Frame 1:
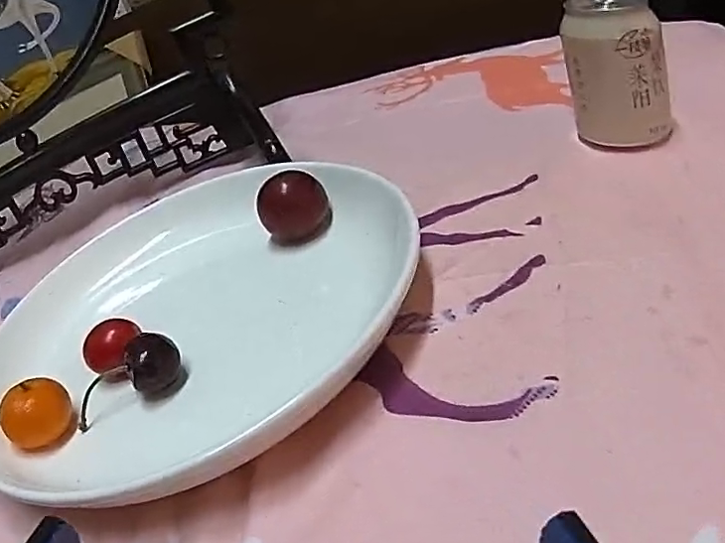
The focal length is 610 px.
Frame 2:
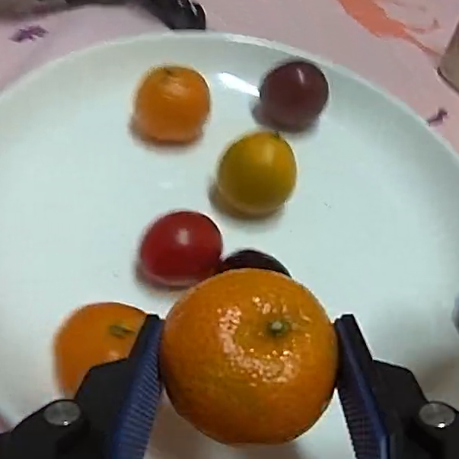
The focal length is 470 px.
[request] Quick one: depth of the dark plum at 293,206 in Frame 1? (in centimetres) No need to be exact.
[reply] Estimated at 34 cm.
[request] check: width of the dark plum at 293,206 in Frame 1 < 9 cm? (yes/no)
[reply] yes
